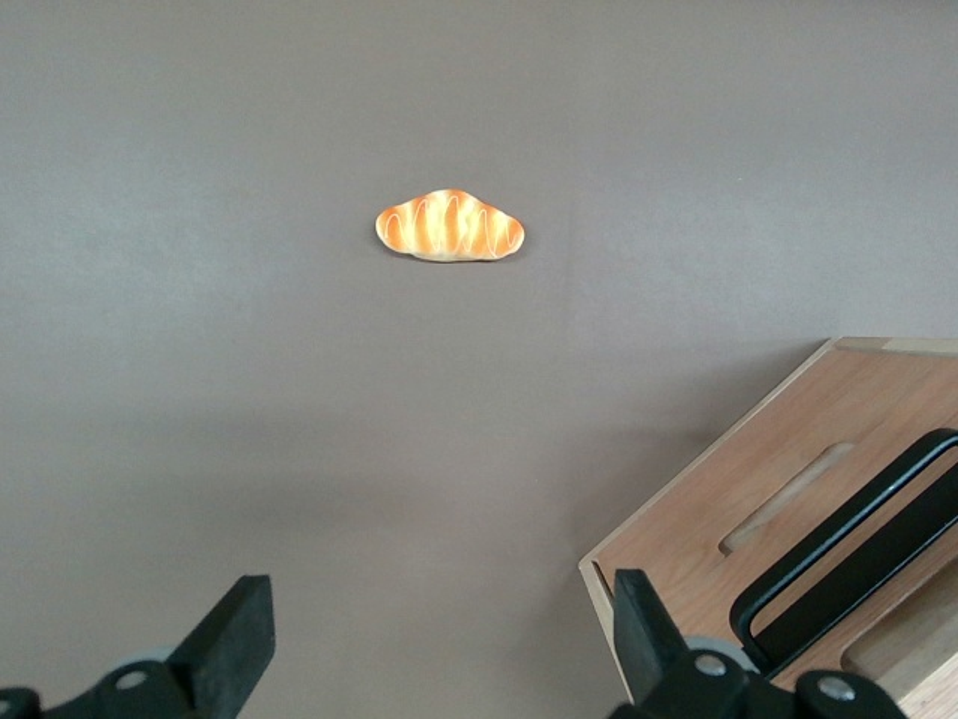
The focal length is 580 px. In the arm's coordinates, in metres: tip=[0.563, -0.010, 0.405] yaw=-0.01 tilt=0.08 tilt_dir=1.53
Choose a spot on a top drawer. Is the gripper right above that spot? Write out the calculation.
Top drawer: pixel (779, 501)
Where the gripper would land: (467, 388)
Offset right in the picture ≈ 0.225 m
Offset up in the picture ≈ -0.066 m
Picture right, in the arm's axes = (cos(yaw), sin(yaw)) = (cos(-0.01), sin(-0.01)) = (1.000, -0.010)
Picture up, in the arm's axes = (-sin(yaw), cos(yaw)) = (0.010, 1.000)
Move = offset right · picture right + offset up · picture up = 0.225 · (1.000, -0.010) + (-0.066) · (0.010, 1.000) = (0.224, -0.068) m
Target = tip + move = (0.563, -0.010) + (0.224, -0.068) = (0.787, -0.078) m
Length of the move = √(0.224² + (-0.068)²) = 0.234 m
Lined up (within 0.02 m)? 0.234 ≥ 0.02, so no
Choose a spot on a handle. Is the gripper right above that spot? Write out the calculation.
Handle: pixel (853, 554)
Where the gripper would land: (467, 388)
Offset right in the picture ≈ 0.216 m
Offset up in the picture ≈ -0.065 m
Picture right, in the arm's axes = (cos(yaw), sin(yaw)) = (cos(-0.01), sin(-0.01)) = (1.000, -0.010)
Picture up, in the arm's axes = (-sin(yaw), cos(yaw)) = (0.010, 1.000)
Move = offset right · picture right + offset up · picture up = 0.216 · (1.000, -0.010) + (-0.065) · (0.010, 1.000) = (0.215, -0.067) m
Target = tip + move = (0.563, -0.010) + (0.215, -0.067) = (0.778, -0.077) m
Length of the move = √(0.215² + (-0.067)²) = 0.225 m
Lined up (within 0.02 m)? 0.225 ≥ 0.02, so no
